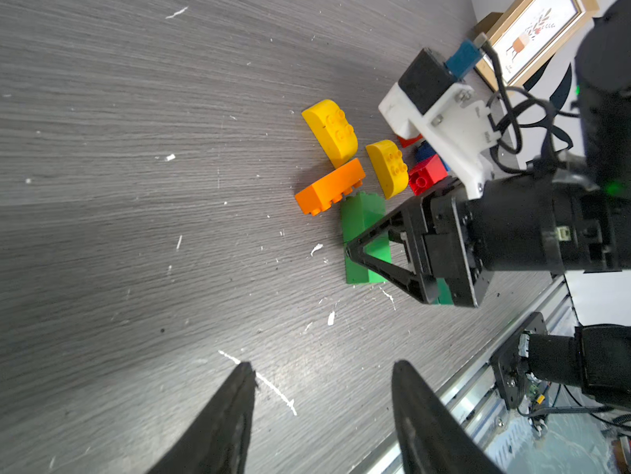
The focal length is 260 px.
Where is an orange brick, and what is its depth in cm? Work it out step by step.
Pixel: (326, 191)
Endpoints: (301, 208), (363, 170)
Span in pixels = √((363 − 301)² + (208 − 170)²) = 73 px
Actual span ≈ 6.8 cm
Distance from the camera = focal length × actual span ÷ span in pixels = 260 × 6.8 ÷ 73 = 24.2 cm
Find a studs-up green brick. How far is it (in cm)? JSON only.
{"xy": [363, 208], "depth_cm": 24.3}
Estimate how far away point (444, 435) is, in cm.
6.3
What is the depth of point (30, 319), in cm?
13.5
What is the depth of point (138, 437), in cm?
15.0
